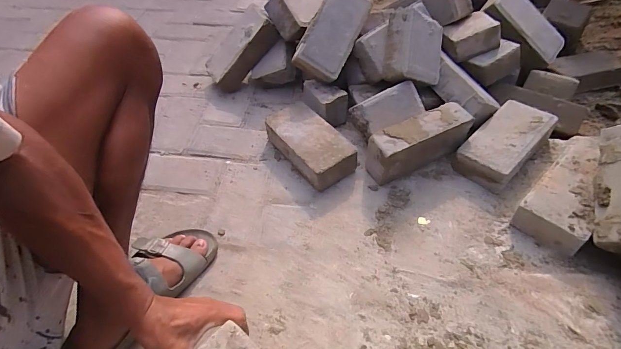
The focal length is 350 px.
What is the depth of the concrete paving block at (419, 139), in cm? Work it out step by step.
Edges: (365, 165), (473, 119)
True size ≈ 24.5 cm
Size in pixels = √((473 − 365)² + (165 − 119)²) = 117 px
Distance from the camera = focal length × true size / size in pixels = 350 × 24.5 / 117 = 73.3 cm
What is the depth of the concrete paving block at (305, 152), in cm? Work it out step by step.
Edges: (278, 110), (345, 177)
True size ≈ 21.2 cm
Size in pixels = √((345 − 278)² + (177 − 110)²) = 95 px
Distance from the camera = focal length × true size / size in pixels = 350 × 21.2 / 95 = 78.1 cm
